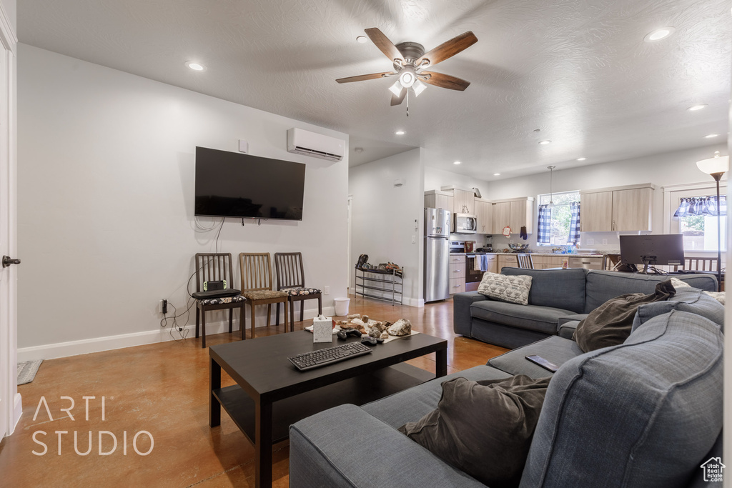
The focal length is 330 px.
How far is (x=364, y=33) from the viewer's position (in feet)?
8.66

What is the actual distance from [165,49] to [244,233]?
2000mm

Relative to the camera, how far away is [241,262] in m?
3.96

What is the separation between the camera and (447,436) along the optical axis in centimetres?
84

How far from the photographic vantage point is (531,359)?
1.88 meters

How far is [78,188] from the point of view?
3.08 meters

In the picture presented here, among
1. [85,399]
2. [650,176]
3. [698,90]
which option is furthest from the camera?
[650,176]

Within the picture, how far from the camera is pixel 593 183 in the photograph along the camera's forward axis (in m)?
6.62

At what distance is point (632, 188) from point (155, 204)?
7417 mm

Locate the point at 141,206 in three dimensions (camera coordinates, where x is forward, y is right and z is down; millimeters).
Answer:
(3393, -2319, -385)

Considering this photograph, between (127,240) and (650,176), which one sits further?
(650,176)

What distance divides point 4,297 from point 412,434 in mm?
2278

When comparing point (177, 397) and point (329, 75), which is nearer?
point (177, 397)

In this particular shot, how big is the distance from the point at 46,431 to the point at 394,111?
416cm

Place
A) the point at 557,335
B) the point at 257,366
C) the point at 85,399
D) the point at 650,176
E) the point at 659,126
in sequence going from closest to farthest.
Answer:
the point at 257,366, the point at 85,399, the point at 557,335, the point at 659,126, the point at 650,176

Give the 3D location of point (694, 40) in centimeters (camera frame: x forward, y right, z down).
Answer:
(258, 259, -160)

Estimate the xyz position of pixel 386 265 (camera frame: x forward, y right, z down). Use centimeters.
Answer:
(601, 37, 39)

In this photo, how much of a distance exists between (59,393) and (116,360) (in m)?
0.65

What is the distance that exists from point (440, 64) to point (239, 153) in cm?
244

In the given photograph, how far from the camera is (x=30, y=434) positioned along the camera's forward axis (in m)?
1.85

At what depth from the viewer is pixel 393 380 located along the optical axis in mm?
2084

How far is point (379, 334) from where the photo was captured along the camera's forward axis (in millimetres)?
2170

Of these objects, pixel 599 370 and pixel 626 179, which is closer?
pixel 599 370
